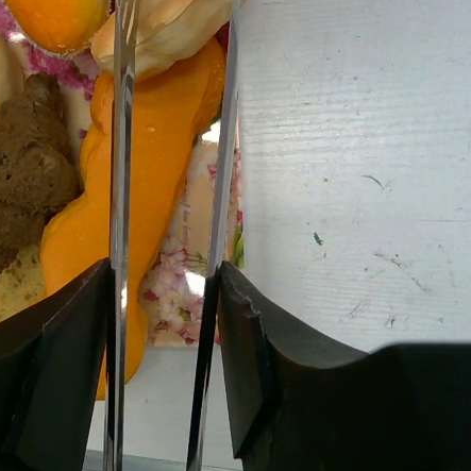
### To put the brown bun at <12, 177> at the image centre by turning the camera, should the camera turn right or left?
left

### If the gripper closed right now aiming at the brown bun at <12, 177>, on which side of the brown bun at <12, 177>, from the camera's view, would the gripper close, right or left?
right

